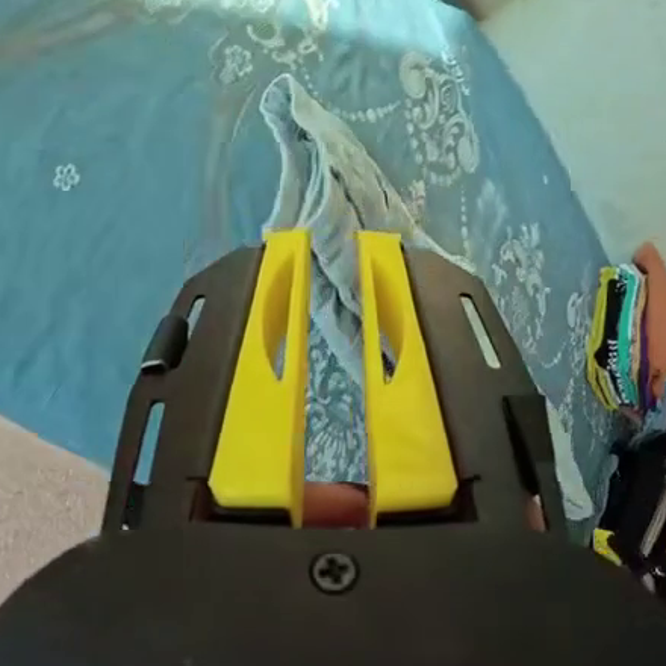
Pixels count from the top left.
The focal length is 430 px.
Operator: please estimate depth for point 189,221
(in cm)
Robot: About 59.5 cm from the camera.
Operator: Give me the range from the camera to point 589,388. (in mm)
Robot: About 1516 mm.
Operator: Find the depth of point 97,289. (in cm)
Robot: Approximately 52.1 cm.
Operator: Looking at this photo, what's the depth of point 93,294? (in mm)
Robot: Maybe 518 mm.
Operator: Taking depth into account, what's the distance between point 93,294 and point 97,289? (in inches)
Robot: Estimated: 0.3 in.
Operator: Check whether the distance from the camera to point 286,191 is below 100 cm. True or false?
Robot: True.
